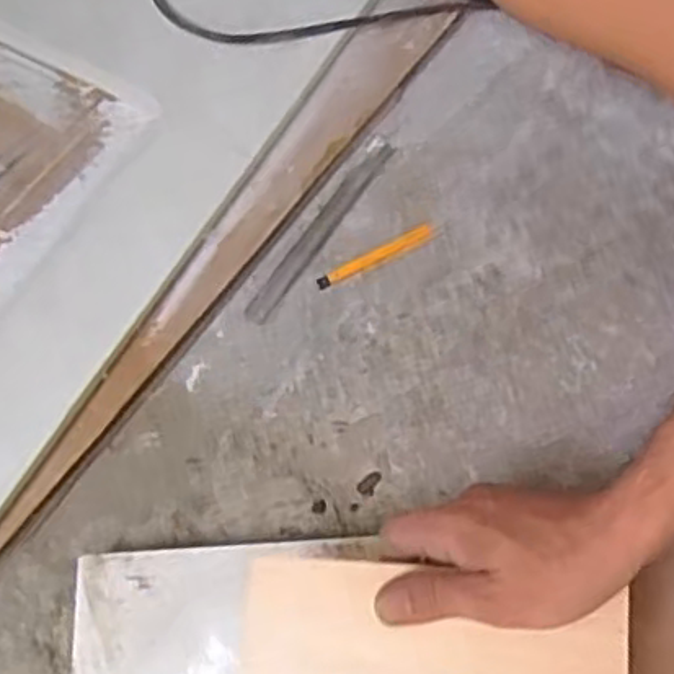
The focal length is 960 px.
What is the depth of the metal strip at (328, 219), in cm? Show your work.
Edges: (387, 140), (250, 321)
Physical span across the line of sight ~ 16.6 cm
Span in pixels = sqrt((387 - 250)**2 + (321 - 140)**2) = 227 px
Distance = focal length * physical span / span in pixels = 960 * 16.6 / 227 = 70.2 cm
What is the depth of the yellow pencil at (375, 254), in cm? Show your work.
Edges: (317, 287), (433, 229)
Physical span across the line of sight ~ 9.3 cm
Span in pixels = sqrt((433 - 317)**2 + (287 - 229)**2) = 130 px
Distance = focal length * physical span / span in pixels = 960 * 9.3 / 130 = 68.7 cm
